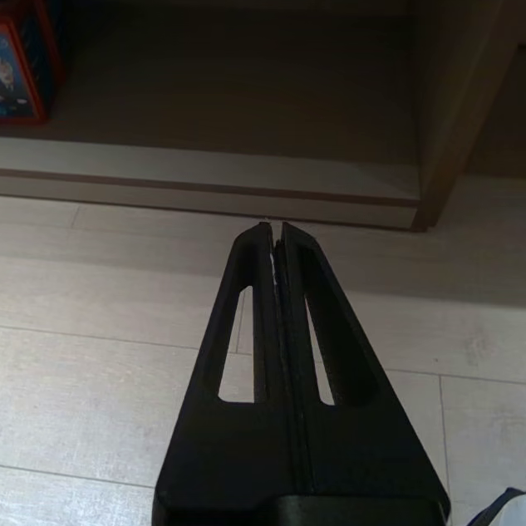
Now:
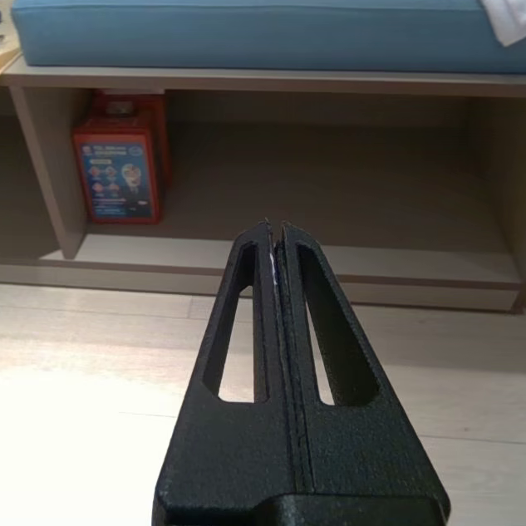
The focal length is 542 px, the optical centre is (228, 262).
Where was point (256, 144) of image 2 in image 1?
[168, 31]
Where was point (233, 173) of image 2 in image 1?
[137, 66]
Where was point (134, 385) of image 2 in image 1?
[4, 298]
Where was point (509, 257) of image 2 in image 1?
[415, 170]
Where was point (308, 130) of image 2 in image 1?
[230, 16]
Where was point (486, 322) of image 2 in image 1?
[383, 240]
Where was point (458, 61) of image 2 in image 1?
out of view
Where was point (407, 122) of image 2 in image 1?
[343, 7]
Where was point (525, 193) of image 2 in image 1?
[434, 98]
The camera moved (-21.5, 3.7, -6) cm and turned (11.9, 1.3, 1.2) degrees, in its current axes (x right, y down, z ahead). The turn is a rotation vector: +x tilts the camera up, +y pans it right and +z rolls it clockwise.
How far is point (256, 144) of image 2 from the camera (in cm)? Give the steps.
Same point in image 1: (168, 31)
Lens distortion: small
Corrected for the turn = (168, 31) rotated by (-11.9, -1.3, -1.2) degrees = (156, 156)
Shift in x = 156 - 256 = -100 px
Pixels from centre = 156 - 228 = -72 px
Depth = (focal length * move right - pixels from centre * move ahead) / shift = (542 * (-21.5) - (-72) * (-6)) / (-100) = (-11653 - 432) / (-100) = -12085 / (-100) = 120.8 cm
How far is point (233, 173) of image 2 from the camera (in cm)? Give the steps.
Same point in image 1: (137, 66)
Lens distortion: small
Corrected for the turn = (137, 66) rotated by (-11.9, -1.3, -1.2) degrees = (126, 187)
Shift in x = 126 - 233 = -107 px
Pixels from centre = 126 - 228 = -102 px
Depth = (focal length * move right - pixels from centre * move ahead) / shift = (542 * (-21.5) - (-102) * (-6)) / (-107) = (-11653 - 612) / (-107) = -12265 / (-107) = 114.6 cm
